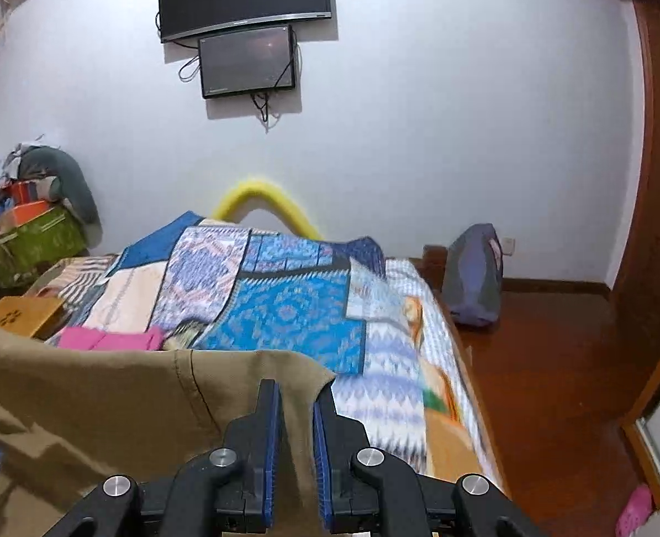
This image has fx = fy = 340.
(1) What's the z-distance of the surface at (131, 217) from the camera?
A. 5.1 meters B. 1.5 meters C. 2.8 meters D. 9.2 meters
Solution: B.
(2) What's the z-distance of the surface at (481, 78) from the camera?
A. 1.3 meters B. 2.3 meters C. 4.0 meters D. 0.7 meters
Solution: A.
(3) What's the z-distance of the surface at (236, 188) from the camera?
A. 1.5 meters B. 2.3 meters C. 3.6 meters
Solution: A.
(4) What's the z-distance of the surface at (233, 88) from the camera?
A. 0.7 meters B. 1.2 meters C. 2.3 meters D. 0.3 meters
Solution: B.
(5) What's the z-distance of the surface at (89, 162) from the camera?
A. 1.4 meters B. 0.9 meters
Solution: A.
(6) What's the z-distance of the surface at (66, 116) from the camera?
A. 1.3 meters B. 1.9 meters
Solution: A.
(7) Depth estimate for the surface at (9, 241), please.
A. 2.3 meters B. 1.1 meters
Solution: B.
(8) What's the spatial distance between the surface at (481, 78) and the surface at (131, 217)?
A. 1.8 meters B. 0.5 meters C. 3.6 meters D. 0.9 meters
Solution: A.
